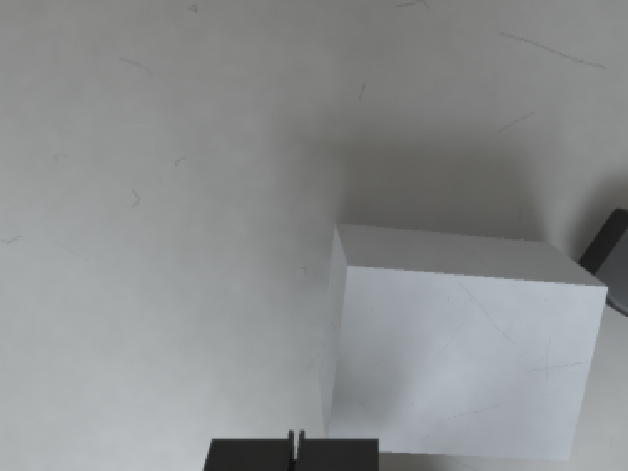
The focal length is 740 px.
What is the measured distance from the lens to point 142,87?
11.7cm

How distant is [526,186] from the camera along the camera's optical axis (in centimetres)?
12.3

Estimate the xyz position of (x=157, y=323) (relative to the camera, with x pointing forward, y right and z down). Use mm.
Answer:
(127, -26, 15)

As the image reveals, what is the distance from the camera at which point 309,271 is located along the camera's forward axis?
0.412ft

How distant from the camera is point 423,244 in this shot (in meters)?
0.115

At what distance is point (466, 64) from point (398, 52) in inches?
0.44

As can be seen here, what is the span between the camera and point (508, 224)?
0.410ft

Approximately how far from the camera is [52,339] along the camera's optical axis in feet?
0.416

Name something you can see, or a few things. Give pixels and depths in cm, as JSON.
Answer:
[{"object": "block", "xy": [456, 343], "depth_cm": 10.4}]

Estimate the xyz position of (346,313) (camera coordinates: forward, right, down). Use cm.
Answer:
(10.2, 0.5, 1.1)

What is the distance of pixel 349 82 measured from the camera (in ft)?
0.388

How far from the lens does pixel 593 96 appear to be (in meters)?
0.120
